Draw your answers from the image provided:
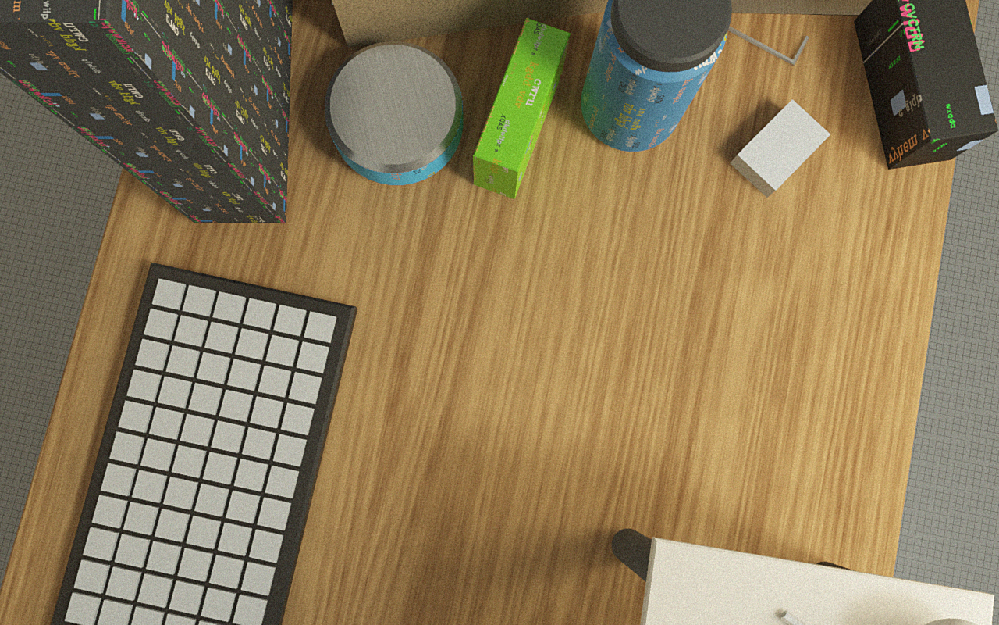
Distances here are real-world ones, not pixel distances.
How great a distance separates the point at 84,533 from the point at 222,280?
0.169 m

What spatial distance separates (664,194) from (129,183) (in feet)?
1.129

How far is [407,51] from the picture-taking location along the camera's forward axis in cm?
56.3

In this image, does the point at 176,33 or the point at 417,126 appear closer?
the point at 176,33

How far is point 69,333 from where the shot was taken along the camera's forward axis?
1.315 m

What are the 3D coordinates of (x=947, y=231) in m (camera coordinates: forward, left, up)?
(1.361, -0.669, 0.121)

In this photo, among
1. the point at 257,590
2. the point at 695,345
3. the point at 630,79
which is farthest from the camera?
the point at 695,345

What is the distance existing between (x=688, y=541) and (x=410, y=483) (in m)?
0.174

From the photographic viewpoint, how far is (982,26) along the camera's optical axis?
55.49 inches

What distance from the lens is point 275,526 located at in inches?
21.15

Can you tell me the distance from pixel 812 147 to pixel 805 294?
93 mm

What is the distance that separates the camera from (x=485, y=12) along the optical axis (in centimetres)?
57.9

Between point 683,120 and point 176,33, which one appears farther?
point 683,120

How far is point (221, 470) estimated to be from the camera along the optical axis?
1.776 feet

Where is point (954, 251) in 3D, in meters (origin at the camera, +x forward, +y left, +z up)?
(1.357, -0.679, 0.091)

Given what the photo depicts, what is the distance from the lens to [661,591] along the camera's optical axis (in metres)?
0.401

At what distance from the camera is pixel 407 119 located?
55.6 centimetres
